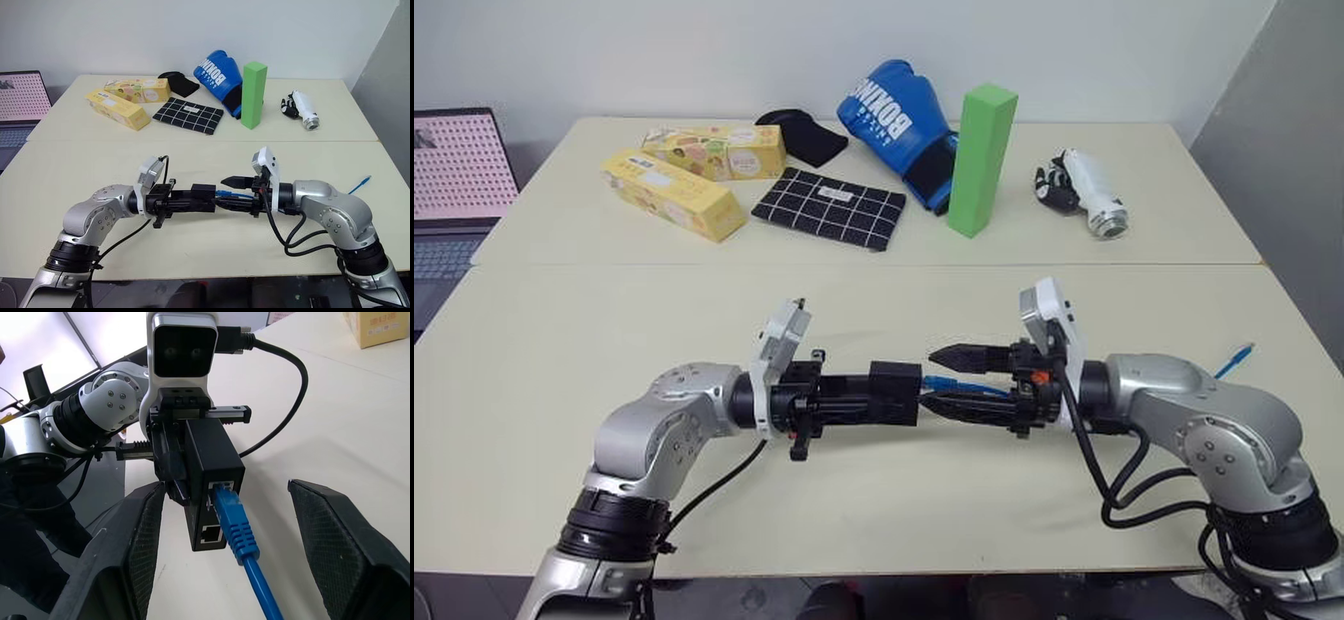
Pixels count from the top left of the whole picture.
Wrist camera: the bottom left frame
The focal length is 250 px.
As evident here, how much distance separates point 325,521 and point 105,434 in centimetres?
25.9

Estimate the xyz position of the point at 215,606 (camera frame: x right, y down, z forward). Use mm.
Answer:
(11, 108, 194)

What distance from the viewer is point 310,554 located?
0.274ft

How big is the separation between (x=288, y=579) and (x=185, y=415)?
14.3 centimetres

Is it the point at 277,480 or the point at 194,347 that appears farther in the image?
the point at 277,480

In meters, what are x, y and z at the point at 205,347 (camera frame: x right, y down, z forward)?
(0.002, -0.073, 0.157)

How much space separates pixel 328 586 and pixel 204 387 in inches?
5.82

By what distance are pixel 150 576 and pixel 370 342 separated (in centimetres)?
47.9

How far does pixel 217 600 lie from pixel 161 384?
6.58 inches

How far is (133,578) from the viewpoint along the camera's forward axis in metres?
0.06

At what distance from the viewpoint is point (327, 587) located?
7.3cm

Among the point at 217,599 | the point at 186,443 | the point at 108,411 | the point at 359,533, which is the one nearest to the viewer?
the point at 359,533

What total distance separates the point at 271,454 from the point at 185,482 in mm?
181

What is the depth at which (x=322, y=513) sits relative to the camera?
0.08m

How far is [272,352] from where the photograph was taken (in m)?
0.18

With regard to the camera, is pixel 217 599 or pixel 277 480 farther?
pixel 277 480

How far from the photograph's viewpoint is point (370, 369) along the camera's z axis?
1.150 feet

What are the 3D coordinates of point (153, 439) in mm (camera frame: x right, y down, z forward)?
(-30, -16, 157)

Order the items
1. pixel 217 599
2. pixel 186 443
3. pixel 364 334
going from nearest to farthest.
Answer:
pixel 186 443 → pixel 217 599 → pixel 364 334

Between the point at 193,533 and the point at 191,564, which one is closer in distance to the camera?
the point at 193,533

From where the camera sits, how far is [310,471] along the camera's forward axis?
0.26 metres

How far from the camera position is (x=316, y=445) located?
0.913ft

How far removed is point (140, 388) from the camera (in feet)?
0.84
